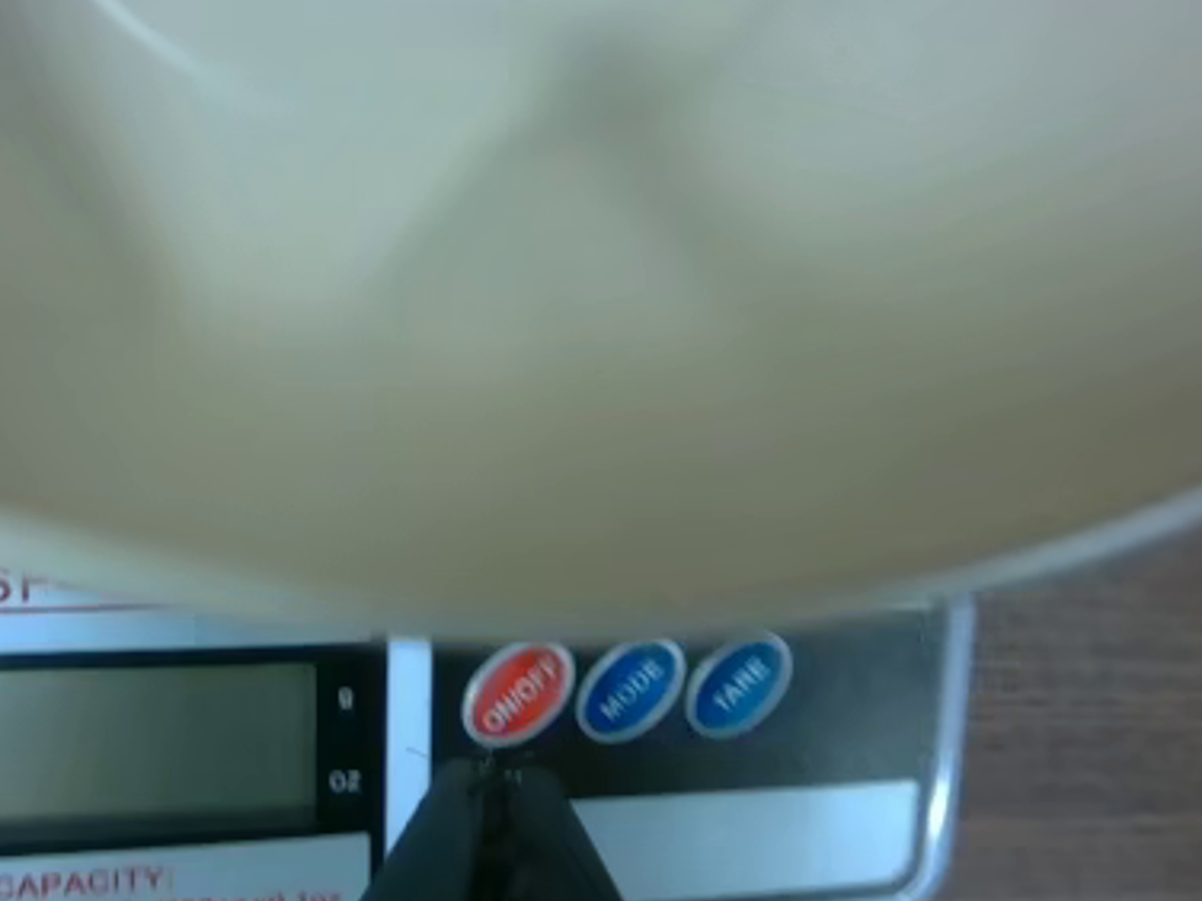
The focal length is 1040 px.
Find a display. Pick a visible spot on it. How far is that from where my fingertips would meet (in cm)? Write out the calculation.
Where the fingertips would meet: pixel (500, 820), depth: about 9.5 cm
Display: pixel (65, 742), depth: about 11.8 cm
Forward = object depth - fingertip depth = 11.8 - 9.5 = 2.3 cm
Right of the fingertips: about -5.0 cm
Down from the fingertips: about -0.1 cm
Distance = sqrt(forward^2 + right^2 + down^2) = sqrt(2.3^2 + (-5.0)^2 + (-0.1)^2) = 5.5 cm
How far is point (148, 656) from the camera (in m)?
0.118
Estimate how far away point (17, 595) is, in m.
0.114
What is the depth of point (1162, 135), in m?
0.074
